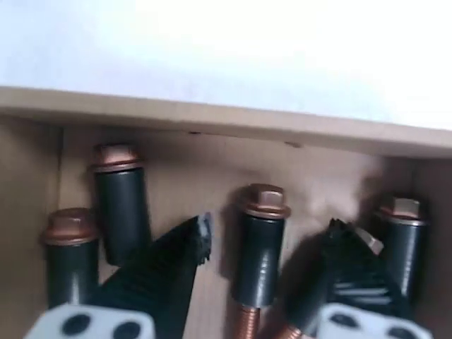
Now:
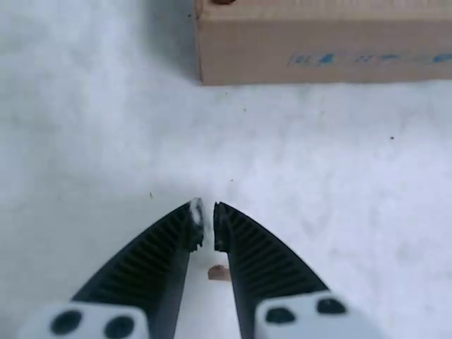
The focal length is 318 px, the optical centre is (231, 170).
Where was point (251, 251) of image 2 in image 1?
on the gripper
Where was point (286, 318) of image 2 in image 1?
on the gripper
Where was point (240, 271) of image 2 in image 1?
on the gripper
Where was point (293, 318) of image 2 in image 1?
on the gripper
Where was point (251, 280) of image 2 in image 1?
on the gripper
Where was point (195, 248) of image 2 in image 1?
on the gripper
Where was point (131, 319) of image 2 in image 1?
on the gripper
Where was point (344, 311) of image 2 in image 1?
on the gripper
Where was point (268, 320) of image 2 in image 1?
on the gripper
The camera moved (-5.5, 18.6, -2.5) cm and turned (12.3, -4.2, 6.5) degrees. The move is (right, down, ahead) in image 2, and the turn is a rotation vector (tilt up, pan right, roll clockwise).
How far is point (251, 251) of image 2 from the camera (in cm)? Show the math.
In image 1: it moves with the camera, so can't triangulate
Estimated depth ~ 10.4 cm
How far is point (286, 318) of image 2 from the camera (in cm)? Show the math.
In image 1: it moves with the camera, so can't triangulate
Estimated depth ~ 7.7 cm
